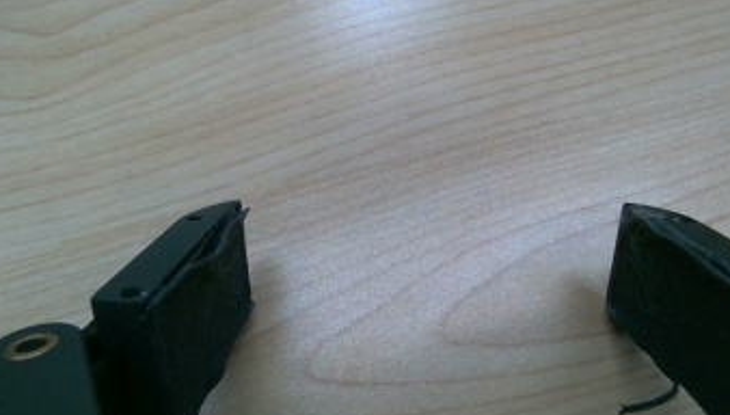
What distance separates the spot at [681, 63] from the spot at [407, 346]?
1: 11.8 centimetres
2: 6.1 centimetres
1
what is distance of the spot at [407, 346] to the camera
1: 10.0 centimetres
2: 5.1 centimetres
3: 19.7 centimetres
1
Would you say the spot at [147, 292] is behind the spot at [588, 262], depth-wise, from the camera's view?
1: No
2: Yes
1
